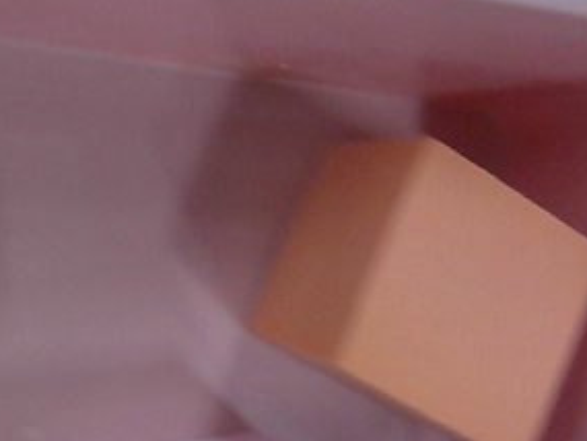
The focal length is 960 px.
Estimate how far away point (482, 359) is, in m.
0.245
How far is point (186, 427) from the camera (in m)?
0.287
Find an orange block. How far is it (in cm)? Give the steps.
Location: (421, 283)
Endpoints: (300, 214), (573, 354)
Apparent size = √((573 − 300)² + (354 − 214)²) = 307 px
True size ≈ 8.3 cm
Distance = focal length × true size / apparent size = 960 × 8.3 / 307 = 26.0 cm
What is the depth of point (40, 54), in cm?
27.0
